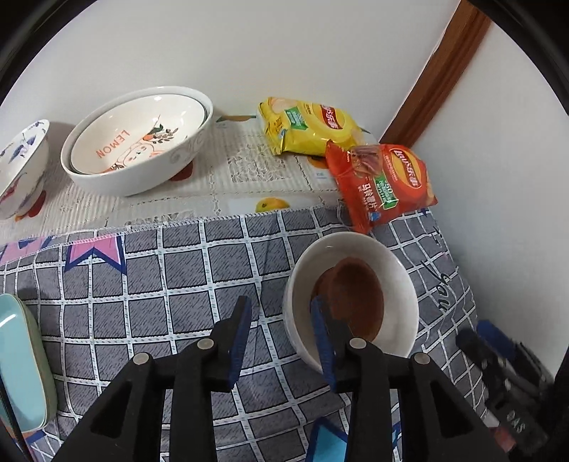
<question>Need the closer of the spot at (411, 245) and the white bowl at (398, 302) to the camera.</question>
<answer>the white bowl at (398, 302)</answer>
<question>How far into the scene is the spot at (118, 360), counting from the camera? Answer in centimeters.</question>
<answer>13cm</answer>
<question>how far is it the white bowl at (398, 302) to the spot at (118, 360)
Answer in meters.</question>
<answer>0.25m</answer>
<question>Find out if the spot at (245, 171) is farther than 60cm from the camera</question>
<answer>no</answer>
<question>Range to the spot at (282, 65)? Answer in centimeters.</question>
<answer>26cm</answer>
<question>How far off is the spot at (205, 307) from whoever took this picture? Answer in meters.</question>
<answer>0.17m</answer>
